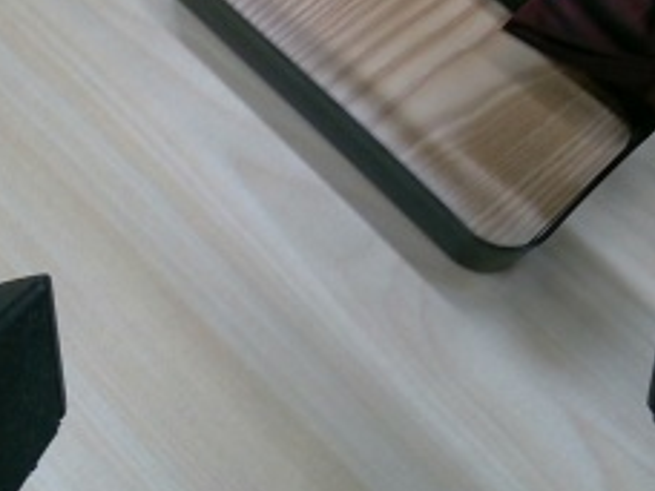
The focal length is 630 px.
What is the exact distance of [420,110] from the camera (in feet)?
0.843

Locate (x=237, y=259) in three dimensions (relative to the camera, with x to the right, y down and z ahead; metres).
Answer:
(-0.035, 0.006, 0.239)

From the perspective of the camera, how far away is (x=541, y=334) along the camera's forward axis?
0.772ft

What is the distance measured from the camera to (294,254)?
0.241 meters

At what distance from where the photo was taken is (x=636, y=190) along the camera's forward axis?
0.258m

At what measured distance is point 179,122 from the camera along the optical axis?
0.848 feet

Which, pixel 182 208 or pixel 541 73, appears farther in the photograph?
pixel 541 73

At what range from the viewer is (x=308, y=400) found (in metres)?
0.223

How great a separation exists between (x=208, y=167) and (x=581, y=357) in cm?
16.1

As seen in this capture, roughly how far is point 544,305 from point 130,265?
158mm

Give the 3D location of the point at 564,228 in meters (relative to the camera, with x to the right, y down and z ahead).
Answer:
(0.093, -0.007, 0.251)

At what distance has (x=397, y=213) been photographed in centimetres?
24.9

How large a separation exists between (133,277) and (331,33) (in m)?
0.131

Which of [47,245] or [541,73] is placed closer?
[47,245]

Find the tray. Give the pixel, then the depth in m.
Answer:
[326,116], 0.245 m

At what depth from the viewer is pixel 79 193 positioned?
245 millimetres

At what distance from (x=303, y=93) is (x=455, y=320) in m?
0.105

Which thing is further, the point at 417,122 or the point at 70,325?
the point at 417,122
